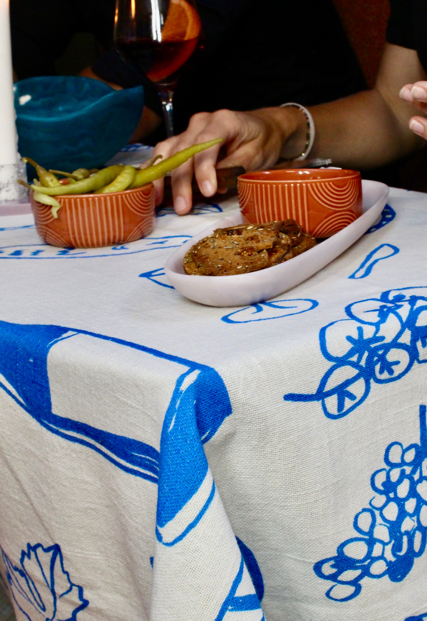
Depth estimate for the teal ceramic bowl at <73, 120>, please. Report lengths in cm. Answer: roughly 92.9 centimetres
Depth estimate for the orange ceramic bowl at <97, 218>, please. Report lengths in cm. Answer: roughly 74.5 centimetres
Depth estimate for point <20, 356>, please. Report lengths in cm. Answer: roughly 56.2 centimetres
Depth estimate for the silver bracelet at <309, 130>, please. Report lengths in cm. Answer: roughly 109.5 centimetres
